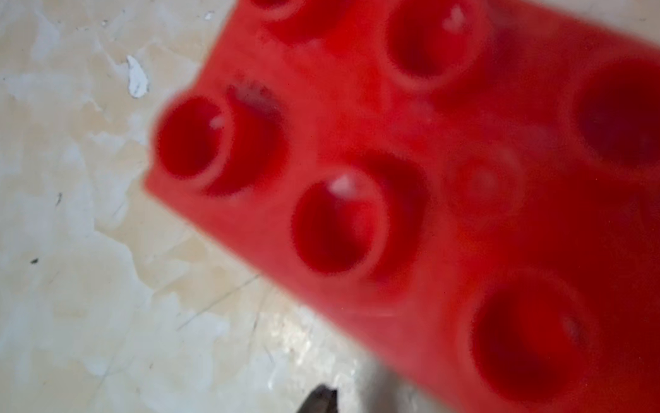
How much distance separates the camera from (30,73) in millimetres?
187

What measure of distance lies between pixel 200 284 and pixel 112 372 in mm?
38

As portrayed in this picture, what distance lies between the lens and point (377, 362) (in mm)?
115

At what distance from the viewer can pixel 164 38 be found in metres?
0.162

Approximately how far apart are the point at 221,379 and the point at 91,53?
0.120 meters

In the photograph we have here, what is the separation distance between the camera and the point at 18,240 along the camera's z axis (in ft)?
0.577

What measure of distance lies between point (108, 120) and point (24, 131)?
0.038 metres

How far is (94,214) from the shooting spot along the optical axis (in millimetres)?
163

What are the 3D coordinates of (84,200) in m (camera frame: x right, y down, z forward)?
(-0.080, -0.003, 0.166)

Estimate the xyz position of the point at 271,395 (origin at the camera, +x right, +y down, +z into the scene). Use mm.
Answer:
(-14, 48, 126)

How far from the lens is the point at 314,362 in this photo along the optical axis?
4.81 inches

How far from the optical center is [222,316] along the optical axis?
5.38 inches

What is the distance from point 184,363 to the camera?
14.0 centimetres

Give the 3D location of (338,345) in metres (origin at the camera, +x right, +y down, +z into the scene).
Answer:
(0.004, 0.035, 0.120)

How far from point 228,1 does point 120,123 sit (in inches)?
2.14

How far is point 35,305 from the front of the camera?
168mm

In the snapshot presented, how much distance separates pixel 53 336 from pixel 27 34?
109 mm

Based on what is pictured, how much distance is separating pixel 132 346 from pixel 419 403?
3.58 inches
